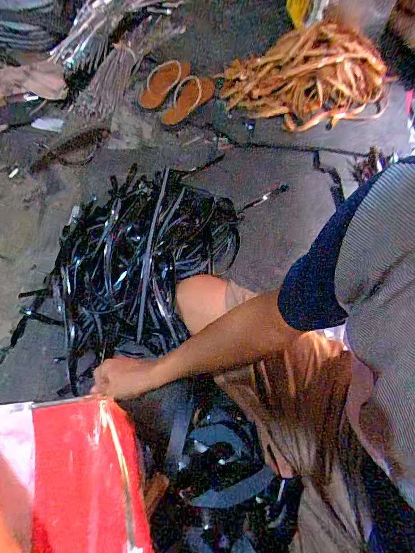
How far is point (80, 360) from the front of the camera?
0.673 meters

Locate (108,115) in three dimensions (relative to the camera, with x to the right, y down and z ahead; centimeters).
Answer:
(-31.9, -51.8, 111.4)

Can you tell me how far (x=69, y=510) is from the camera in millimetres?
206

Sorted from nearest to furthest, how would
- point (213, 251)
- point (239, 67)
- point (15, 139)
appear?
1. point (213, 251)
2. point (15, 139)
3. point (239, 67)

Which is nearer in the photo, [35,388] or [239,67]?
[35,388]

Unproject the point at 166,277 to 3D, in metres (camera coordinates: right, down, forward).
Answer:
(-0.086, 0.002, 0.719)

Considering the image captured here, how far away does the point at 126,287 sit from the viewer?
691mm

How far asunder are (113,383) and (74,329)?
0.562 feet

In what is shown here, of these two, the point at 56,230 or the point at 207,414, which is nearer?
the point at 207,414

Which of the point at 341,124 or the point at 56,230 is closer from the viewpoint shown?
the point at 56,230

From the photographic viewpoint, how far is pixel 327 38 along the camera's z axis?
1017 mm

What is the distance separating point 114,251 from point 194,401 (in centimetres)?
33.3

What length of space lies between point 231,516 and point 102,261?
507 mm

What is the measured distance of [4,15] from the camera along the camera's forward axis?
3.540ft

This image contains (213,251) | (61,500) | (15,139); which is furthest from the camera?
(15,139)

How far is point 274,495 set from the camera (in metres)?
0.570

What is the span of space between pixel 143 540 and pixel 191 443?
0.439 m

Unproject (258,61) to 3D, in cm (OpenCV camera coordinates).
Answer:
(15.8, -66.1, 106.6)

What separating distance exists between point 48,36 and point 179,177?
67.0 cm

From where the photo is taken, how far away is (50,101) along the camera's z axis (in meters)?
1.033

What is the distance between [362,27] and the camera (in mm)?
1061

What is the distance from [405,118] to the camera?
1.042 meters

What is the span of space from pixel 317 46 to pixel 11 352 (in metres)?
1.139
